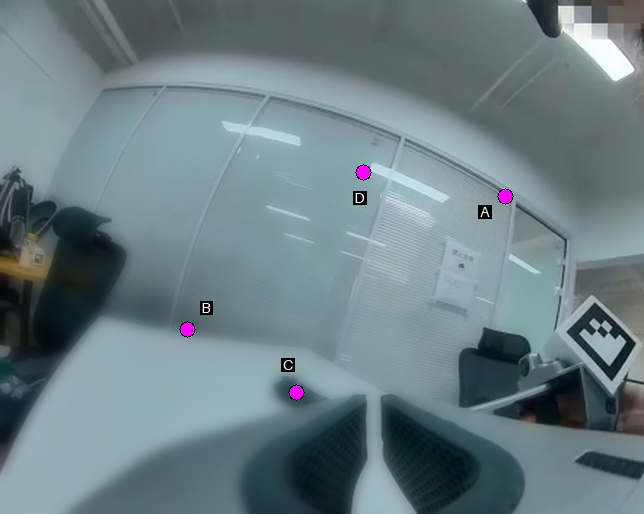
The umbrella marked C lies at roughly 0.53 metres from the camera.
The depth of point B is 1.30 metres.
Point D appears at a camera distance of 1.49 metres.
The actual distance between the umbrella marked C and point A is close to 2.10 metres.
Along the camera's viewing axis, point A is 1.49 metres out.
